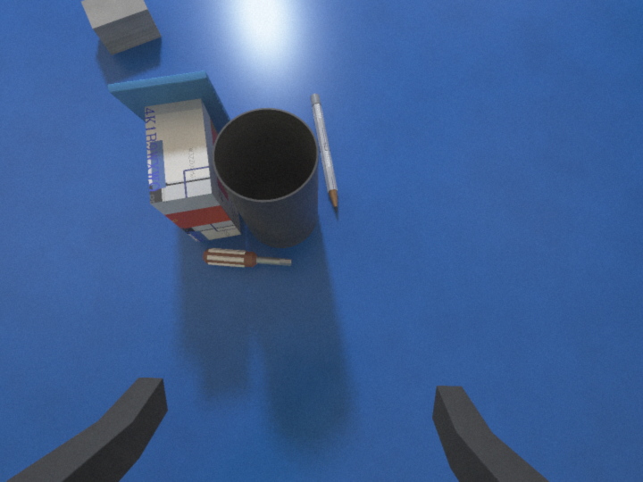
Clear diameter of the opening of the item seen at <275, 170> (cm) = 7
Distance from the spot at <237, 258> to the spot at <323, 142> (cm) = 14
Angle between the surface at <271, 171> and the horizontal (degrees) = 90
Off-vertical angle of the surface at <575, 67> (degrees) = 90
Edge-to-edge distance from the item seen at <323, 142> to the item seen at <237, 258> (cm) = 6
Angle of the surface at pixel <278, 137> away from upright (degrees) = 0
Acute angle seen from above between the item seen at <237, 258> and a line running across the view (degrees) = 4
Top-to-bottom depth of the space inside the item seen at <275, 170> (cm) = 10
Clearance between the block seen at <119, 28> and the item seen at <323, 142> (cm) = 19
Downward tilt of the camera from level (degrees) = 74
